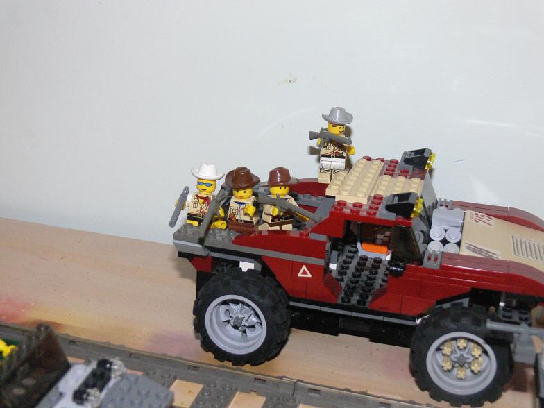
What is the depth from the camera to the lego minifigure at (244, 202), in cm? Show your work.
Edge pixels: (240, 166), (240, 230)
True size across the line of sight ≈ 3.3 cm
Size in pixels = 230 − 166 = 64 px
Focal length ≈ 820 px
Depth = focal length × true size ÷ size in pixels = 820 × 3.3 ÷ 64 = 42.3 cm
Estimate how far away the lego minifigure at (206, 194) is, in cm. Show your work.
Edge pixels: (213, 164), (212, 227)
True size across the line of sight ≈ 3.3 cm
Size in pixels = √((213 − 212)² + (227 − 164)²) = 63 px
Depth = focal length × true size ÷ size in pixels = 820 × 3.3 ÷ 63 = 43.0 cm
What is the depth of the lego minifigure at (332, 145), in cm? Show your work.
Edge pixels: (324, 114), (328, 183)
True size across the line of sight ≈ 4.1 cm
Size in pixels = √((328 − 324)² + (183 − 114)²) = 69 px
Depth = focal length × true size ÷ size in pixels = 820 × 4.1 ÷ 69 = 48.7 cm
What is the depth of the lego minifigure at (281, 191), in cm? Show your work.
Edge pixels: (283, 167), (271, 229)
True size across the line of sight ≈ 3.4 cm
Size in pixels = √((283 − 271)² + (229 − 167)²) = 63 px
Depth = focal length × true size ÷ size in pixels = 820 × 3.4 ÷ 63 = 44.3 cm
